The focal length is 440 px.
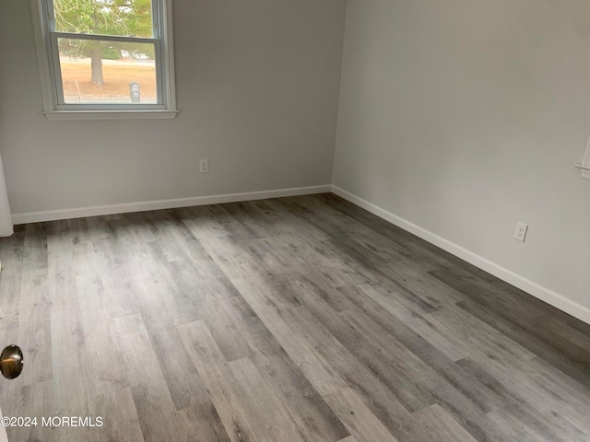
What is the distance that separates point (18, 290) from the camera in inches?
96.9

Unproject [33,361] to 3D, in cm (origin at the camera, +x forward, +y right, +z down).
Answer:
(191, -114, 61)

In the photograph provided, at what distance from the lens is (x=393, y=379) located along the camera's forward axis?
1.93m

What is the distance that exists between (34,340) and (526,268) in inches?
110

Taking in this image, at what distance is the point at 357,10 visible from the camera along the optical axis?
3910mm

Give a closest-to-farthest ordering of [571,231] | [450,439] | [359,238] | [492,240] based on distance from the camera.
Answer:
[450,439] → [571,231] → [492,240] → [359,238]

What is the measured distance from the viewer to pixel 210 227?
3512mm

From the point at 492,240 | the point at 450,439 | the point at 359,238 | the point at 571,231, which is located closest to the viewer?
the point at 450,439

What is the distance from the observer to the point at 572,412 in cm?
180

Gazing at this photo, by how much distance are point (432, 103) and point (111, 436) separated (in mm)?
2924

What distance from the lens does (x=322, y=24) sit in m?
3.98

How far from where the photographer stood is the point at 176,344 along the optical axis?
208 cm

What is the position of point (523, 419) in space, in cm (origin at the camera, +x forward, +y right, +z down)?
(175, 92, 80)

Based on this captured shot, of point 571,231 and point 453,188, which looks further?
point 453,188

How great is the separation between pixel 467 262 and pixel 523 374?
3.98 ft

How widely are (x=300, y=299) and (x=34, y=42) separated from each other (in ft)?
8.40

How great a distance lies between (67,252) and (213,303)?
1.22 metres

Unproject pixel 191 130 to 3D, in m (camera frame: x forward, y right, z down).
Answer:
(3.76, -0.90, -0.78)

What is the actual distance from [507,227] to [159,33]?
2955 mm

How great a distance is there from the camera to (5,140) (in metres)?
3.16

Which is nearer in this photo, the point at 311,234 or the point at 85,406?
the point at 85,406

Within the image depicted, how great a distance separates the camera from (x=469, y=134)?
9.89 ft

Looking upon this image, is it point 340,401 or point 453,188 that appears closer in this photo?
point 340,401
